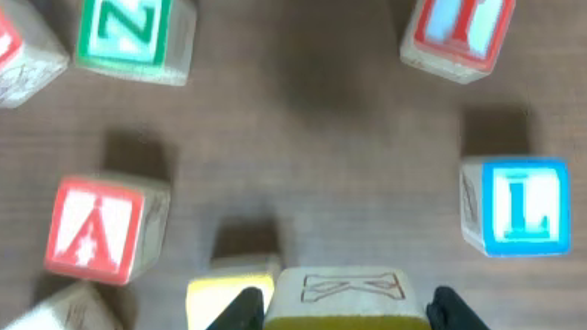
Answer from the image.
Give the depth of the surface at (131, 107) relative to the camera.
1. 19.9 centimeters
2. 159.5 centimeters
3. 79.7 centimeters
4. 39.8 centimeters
1. 19.9 centimeters
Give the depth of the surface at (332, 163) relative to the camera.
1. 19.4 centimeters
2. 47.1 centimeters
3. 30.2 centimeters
1. 19.4 centimeters
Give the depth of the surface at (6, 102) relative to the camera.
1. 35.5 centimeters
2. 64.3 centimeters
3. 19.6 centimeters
3. 19.6 centimeters
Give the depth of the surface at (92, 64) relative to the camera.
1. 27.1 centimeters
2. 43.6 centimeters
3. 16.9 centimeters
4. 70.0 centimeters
3. 16.9 centimeters
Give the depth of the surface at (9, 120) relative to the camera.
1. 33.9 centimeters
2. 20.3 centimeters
2. 20.3 centimeters
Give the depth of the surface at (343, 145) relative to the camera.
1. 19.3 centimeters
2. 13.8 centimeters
1. 19.3 centimeters
